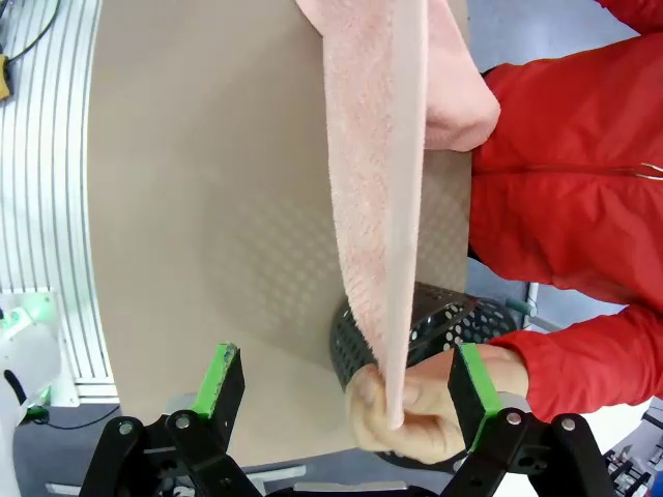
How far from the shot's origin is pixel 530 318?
187.1 cm

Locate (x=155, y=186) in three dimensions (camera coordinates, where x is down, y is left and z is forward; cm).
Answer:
(-9.1, 23.8, 46.0)

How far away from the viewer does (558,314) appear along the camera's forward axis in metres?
2.076

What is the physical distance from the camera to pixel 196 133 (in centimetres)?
46.3

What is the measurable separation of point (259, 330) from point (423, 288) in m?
0.245

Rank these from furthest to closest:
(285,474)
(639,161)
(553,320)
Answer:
(553,320) → (285,474) → (639,161)

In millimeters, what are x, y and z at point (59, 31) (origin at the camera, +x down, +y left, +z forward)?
(-411, 503, 464)

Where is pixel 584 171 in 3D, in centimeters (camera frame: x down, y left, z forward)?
(-11.1, -33.7, 41.3)

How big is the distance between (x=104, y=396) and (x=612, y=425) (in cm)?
158.4

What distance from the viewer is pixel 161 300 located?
0.489m

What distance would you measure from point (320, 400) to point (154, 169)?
1.453 feet

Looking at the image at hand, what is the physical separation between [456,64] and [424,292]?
1.220ft

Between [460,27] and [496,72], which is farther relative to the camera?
[496,72]

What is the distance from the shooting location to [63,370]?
56.9 centimetres

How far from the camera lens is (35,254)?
1.735ft

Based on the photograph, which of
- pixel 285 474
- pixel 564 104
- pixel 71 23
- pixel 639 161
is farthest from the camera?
pixel 285 474

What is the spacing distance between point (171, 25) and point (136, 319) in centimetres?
42.1

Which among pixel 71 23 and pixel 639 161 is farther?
pixel 71 23

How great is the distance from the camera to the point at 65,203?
535 millimetres

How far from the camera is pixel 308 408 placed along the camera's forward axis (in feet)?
1.941

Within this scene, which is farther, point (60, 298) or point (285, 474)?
point (285, 474)

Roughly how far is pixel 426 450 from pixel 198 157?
0.436 m

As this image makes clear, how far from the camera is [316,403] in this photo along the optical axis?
1.952 feet
